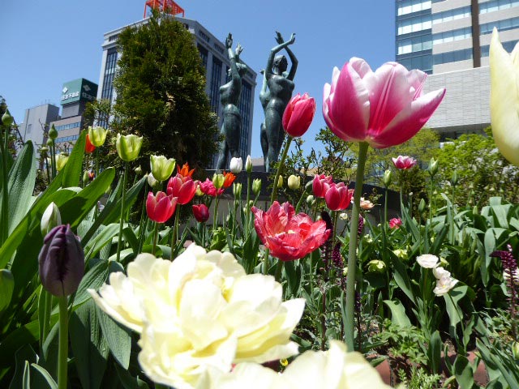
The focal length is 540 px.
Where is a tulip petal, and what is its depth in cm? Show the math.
Pixel: (349, 106)
Edge pixels: (349, 62), (349, 140)
Span in the image = 140 - 62 = 78 px
Physical span ~ 6.5 cm
Distance = focal length * physical span / span in the image = 540 * 6.5 / 78 = 45.0 cm
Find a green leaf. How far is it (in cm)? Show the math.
Pixel: (21, 185)
Edge pixels: (10, 232), (28, 141)
Span in the image = sqrt((28 - 10)**2 + (232 - 141)**2) = 93 px
Physical span ~ 12.0 cm
Distance = focal length * physical span / span in the image = 540 * 12.0 / 93 = 69.7 cm
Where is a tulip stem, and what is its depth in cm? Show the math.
Pixel: (353, 247)
Edge pixels: (347, 348), (362, 142)
Span in the image = sqrt((362 - 347)**2 + (348 - 142)**2) = 207 px
Physical span ~ 16.6 cm
Distance = focal length * physical span / span in the image = 540 * 16.6 / 207 = 43.3 cm
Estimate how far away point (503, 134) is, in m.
0.343
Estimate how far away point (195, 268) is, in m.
0.305
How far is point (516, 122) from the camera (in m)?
0.339
